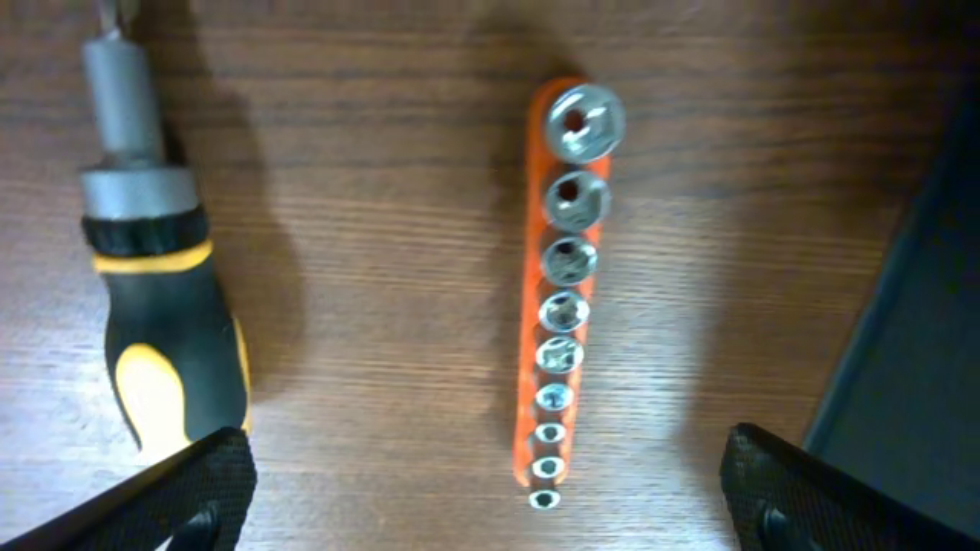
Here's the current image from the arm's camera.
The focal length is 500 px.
To put a marker next to the yellow-and-black screwdriver seen at (161,291) on the side farthest from the orange socket rail seen at (565,291), should it go on the right or left of the yellow-and-black screwdriver seen at (161,291) in the photo?

left

The gripper is over the yellow-and-black screwdriver seen at (161,291) and must go to the orange socket rail seen at (565,291). Which way across the image should it move, right or left?

right

